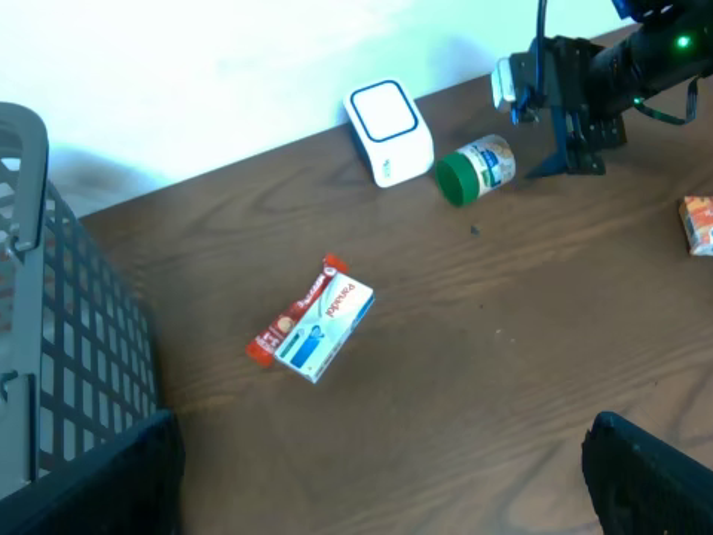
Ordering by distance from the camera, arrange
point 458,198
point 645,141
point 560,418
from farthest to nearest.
point 645,141 → point 458,198 → point 560,418

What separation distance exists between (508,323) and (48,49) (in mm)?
586

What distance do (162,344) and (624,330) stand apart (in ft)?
1.72

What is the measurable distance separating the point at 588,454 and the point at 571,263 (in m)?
0.52

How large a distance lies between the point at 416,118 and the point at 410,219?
13.4 cm

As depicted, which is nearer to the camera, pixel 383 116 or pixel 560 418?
pixel 560 418

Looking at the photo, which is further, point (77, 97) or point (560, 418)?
point (77, 97)

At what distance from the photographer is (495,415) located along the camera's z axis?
48.2 cm

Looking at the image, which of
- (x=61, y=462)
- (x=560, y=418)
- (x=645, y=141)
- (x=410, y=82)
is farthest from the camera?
(x=410, y=82)

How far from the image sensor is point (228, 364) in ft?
1.81

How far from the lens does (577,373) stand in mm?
493

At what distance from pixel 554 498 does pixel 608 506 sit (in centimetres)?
41.2

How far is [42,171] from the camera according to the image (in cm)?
34.0

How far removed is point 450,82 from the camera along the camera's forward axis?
29.84 inches

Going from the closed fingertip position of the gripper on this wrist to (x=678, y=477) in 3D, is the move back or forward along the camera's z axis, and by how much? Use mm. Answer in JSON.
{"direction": "back", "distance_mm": 30}

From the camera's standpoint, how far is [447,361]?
519 millimetres

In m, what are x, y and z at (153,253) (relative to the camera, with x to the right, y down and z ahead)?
(-0.269, -0.019, 0.654)

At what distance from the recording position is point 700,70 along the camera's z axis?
349 millimetres

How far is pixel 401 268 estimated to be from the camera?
59.1 centimetres

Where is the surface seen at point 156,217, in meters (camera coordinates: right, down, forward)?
(-0.279, -0.070, 0.689)

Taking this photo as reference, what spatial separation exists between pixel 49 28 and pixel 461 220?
1.662 ft

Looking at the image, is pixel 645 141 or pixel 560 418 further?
pixel 645 141

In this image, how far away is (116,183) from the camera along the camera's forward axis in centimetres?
69.3

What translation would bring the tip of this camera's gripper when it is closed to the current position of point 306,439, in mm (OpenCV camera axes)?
(-54, 141, 400)

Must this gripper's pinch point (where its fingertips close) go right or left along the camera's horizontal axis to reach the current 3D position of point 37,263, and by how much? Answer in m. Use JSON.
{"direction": "left", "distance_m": 0.200}

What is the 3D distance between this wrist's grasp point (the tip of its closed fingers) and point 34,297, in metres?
0.28

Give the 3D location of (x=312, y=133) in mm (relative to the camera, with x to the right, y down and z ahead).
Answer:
(-66, -206, 743)
